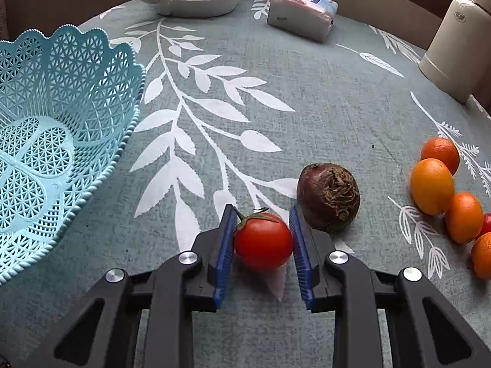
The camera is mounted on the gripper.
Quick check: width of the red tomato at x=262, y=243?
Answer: ~2.5 cm
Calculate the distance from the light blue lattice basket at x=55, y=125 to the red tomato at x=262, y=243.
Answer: ~17.2 cm
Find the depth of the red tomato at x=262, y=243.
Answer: ~9.6 cm
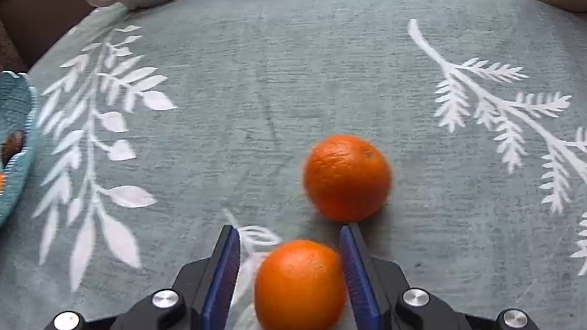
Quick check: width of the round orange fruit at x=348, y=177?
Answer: ~3.6 cm
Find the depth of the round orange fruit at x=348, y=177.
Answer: ~13.5 cm
